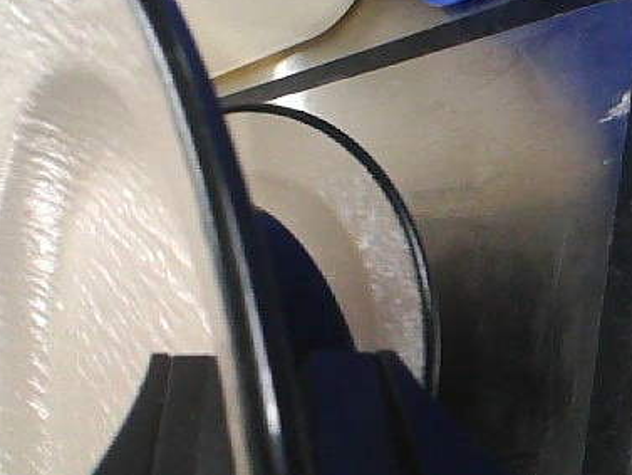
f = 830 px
Which lies at the greater depth: pixel <441, 103> or pixel <336, 366>?
(a) pixel <336, 366>
(b) pixel <441, 103>
b
So how far away from us is pixel <178, 281> in this picture?
(a) 16.5 centimetres
(b) 9.1 centimetres
a
Please give distance of pixel <181, 267> from pixel <178, 281>.
0.3 centimetres
